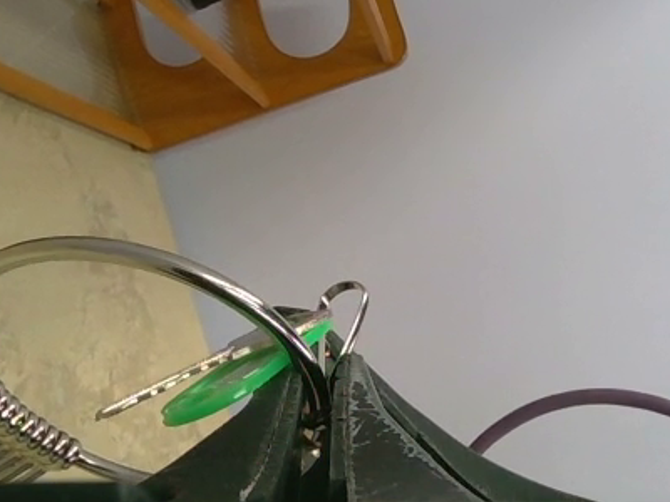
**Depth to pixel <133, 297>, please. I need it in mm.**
618 mm

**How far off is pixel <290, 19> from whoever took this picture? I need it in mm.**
758 mm

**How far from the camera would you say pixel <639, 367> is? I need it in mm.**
686 mm

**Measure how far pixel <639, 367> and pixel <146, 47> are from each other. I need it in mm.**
635 mm

